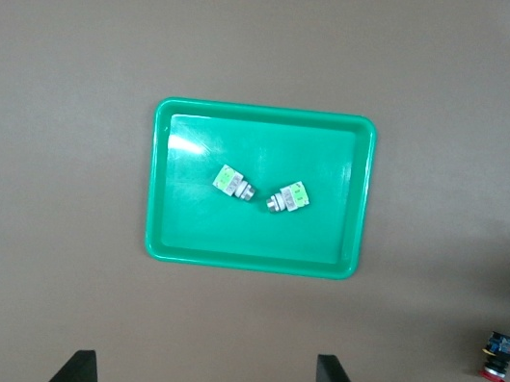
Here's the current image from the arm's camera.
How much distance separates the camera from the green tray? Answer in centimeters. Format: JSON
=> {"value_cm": 61.1}
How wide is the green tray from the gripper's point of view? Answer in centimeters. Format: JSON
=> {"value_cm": 33.5}
